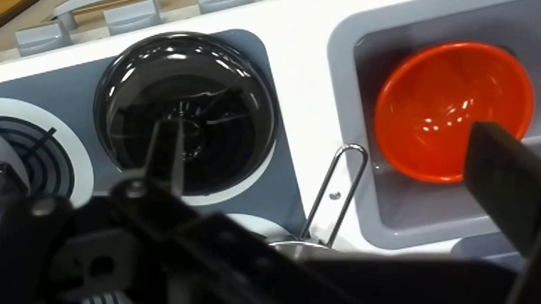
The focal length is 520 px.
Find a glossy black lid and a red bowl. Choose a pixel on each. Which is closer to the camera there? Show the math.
Glossy black lid: at (181, 75), depth ≈ 32.3 cm
Red bowl: at (460, 85), depth ≈ 37.4 cm
Depths: 32.3 < 37.4
Closer: glossy black lid
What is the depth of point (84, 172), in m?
0.371
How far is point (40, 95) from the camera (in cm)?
34.2
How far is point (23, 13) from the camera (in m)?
0.524
